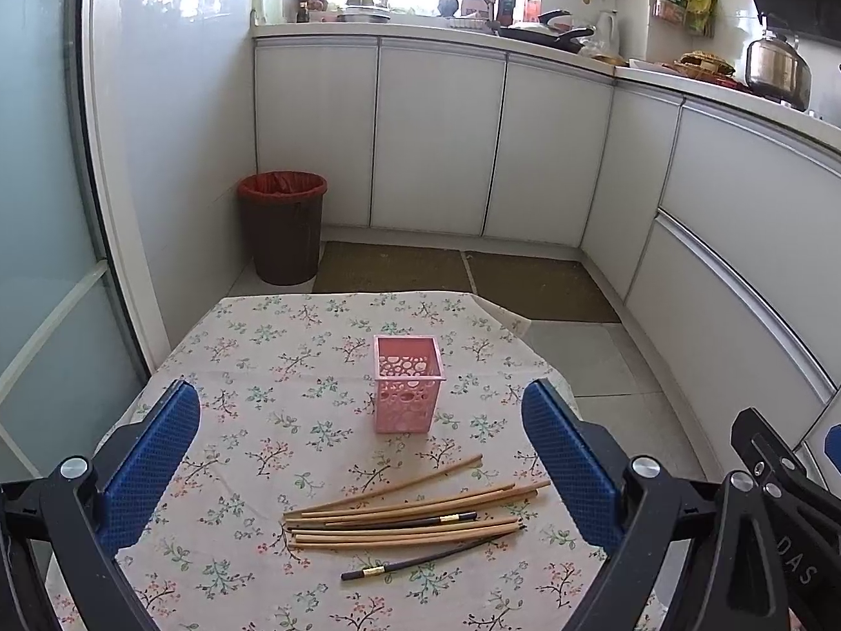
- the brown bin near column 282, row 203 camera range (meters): 1.07
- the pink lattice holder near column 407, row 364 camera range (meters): 0.49
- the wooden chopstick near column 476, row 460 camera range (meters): 0.43
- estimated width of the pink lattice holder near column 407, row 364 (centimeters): 7
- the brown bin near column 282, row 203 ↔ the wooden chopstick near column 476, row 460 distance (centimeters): 85
